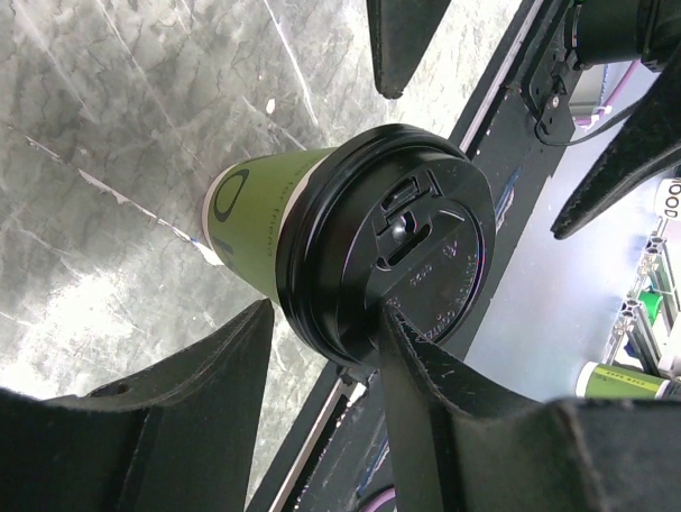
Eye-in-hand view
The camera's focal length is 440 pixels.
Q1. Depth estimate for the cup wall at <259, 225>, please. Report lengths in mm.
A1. ~164 mm

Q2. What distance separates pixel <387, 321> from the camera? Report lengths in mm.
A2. ~126 mm

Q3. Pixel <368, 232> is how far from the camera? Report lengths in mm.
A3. ~130 mm

